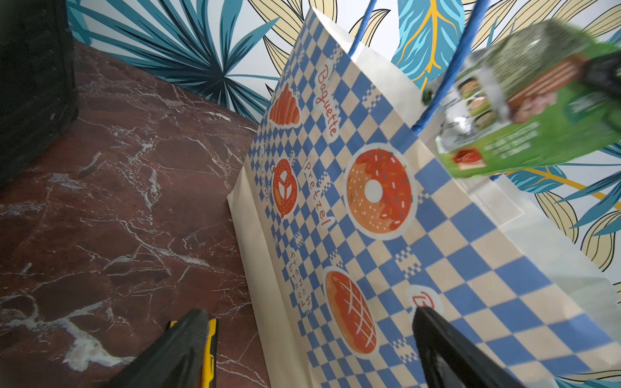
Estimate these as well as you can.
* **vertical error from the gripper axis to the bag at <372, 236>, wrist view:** up 9 mm
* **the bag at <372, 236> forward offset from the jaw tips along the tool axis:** 41 mm
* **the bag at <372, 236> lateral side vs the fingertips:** right
